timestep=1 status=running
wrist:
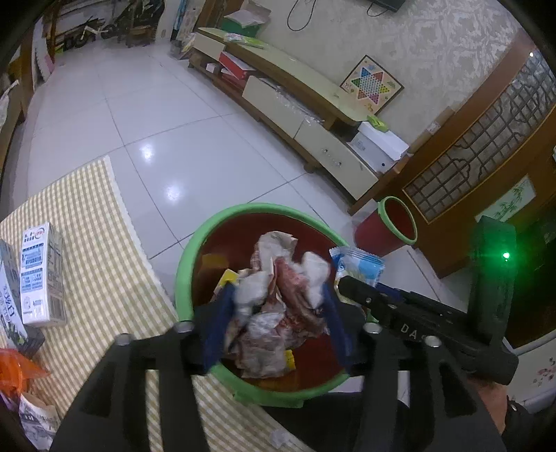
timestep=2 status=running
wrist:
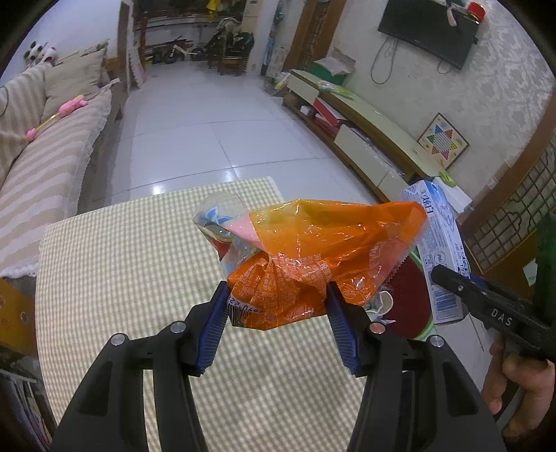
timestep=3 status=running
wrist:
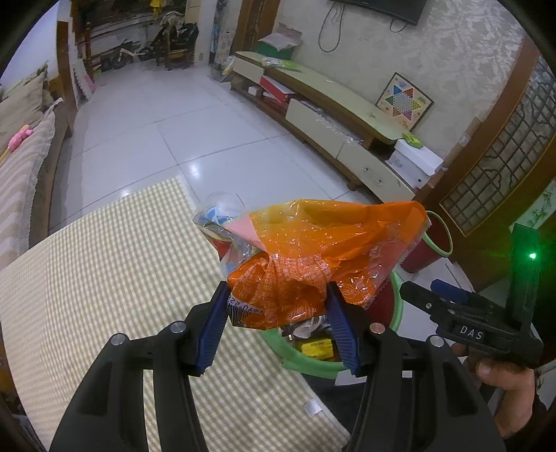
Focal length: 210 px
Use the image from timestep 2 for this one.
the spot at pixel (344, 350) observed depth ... 3.0 inches.
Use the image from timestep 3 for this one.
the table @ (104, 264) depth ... 9.8 inches.
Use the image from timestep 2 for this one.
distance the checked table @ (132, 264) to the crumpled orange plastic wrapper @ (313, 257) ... 12.2 inches.
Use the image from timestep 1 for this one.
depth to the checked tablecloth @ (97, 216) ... 7.7 inches.
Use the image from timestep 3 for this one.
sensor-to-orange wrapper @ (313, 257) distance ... 4.2 inches.
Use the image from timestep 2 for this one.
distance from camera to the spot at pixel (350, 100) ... 50.9 inches.
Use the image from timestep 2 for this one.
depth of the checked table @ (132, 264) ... 11.1 inches.
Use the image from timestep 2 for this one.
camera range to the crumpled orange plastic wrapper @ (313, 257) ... 4.2 inches.
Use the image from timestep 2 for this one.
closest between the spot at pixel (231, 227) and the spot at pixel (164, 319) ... The spot at pixel (231, 227).
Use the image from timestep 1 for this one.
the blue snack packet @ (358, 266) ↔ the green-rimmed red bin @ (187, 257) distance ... 6.4 inches.
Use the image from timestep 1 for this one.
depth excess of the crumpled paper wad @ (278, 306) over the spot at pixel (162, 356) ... 3.0 inches.
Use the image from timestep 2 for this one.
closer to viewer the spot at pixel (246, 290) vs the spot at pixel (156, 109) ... The spot at pixel (246, 290).
